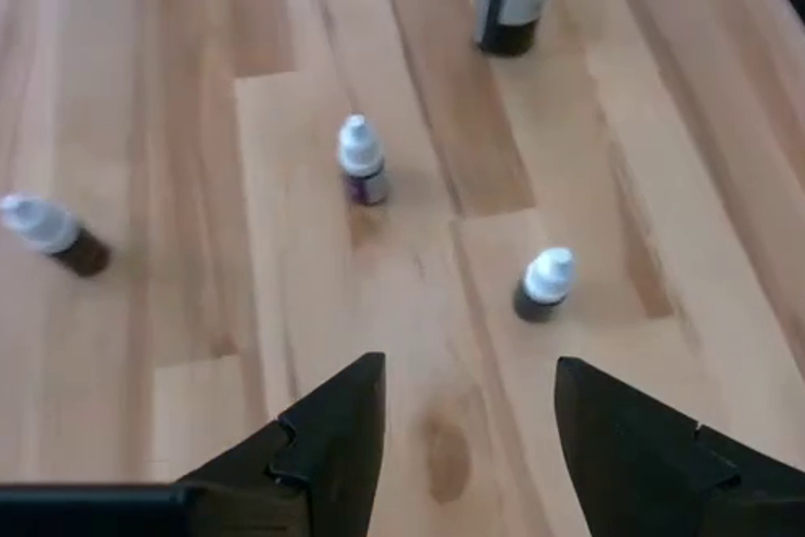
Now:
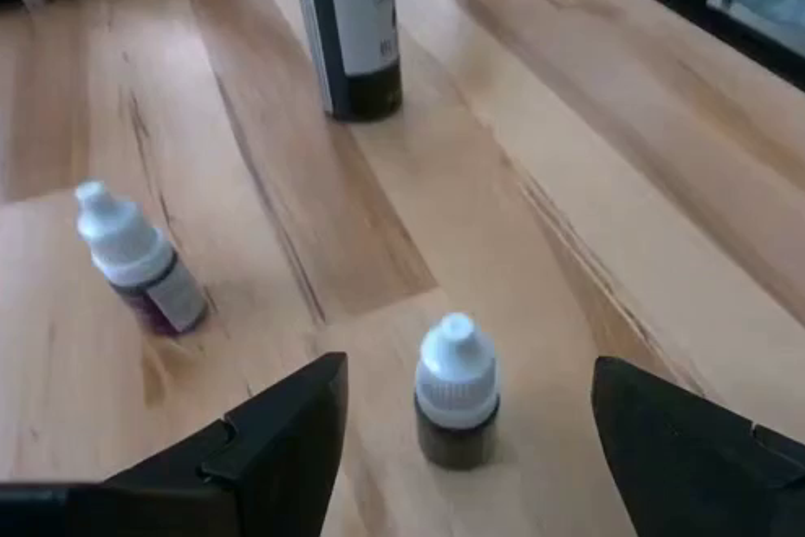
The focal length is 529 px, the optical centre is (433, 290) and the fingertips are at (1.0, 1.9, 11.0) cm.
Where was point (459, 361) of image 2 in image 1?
[557, 271]
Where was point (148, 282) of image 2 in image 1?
[367, 176]
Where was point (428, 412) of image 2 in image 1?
[527, 291]
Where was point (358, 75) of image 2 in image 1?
[511, 25]
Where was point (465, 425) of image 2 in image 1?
[548, 301]
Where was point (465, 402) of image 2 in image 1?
[551, 290]
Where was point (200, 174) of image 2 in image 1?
[376, 76]
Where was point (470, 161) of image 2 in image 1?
[577, 113]
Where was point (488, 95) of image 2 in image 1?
[601, 46]
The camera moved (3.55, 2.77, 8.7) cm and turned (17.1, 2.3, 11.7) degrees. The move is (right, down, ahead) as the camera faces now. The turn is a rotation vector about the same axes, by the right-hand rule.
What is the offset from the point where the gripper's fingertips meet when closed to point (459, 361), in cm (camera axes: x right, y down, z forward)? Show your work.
Same point in image 1: (557, 271)
Lens distortion: small
With the camera's turn undone = (557, 271) rotated by (-17.1, -2.3, -11.7) degrees = (548, 407)
Parallax in x = 548 - 459 = 89 px
Pixels from centre = 548 - 433 = 115 px
Depth = (focal length · move right - pixels from centre · move ahead) / parallax = (529 · 3.55 - 115 · 8.7) / 89 = (1877.95 - 1000.5) / 89 = 877.45 / 89 = 9.9 cm
Right of the camera = (x - centre x) · depth / focal length = (459 - 433) · 9.9 / 529 = 0.5 cm
Down from the camera = (y - centre y) · depth / focal length = (361 - 290) · 9.9 / 529 = 1.3 cm
From the fingertips = (right, down, depth) - fingertips = (0.5, 1.3, 9.9) - (1.0, 1.9, 11.0) = (-0.5, -0.6, -1.1) cm
Between the fingers? yes
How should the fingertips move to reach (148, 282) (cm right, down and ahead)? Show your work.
Same point in image 1: (367, 176)
Lens distortion: small
With the camera's turn undone = (367, 176) rotated by (-17.1, -2.3, -11.7) degrees = (341, 352)
Parallax in x = 341 - 148 = 193 px
Pixels from centre = 341 - 433 = -92 px
Depth = (focal length · move right - pixels from centre · move ahead) / parallax = (529 · 3.55 - (-92) · 8.7) / 193 = (1877.95 - (-800.4)) / 193 = 2678.35 / 193 = 13.9 cm
Right of the camera = (x - centre x) · depth / focal length = (148 - 433) · 13.9 / 529 = -7.5 cm
Down from the camera = (y - centre y) · depth / focal length = (282 - 290) · 13.9 / 529 = -0.2 cm
From the fingertips = (right, down, depth) - fingertips = (-7.5, -0.2, 13.9) - (1.0, 1.9, 11.0) = (-8.5, -2.1, 2.9) cm
Between the fingers? no
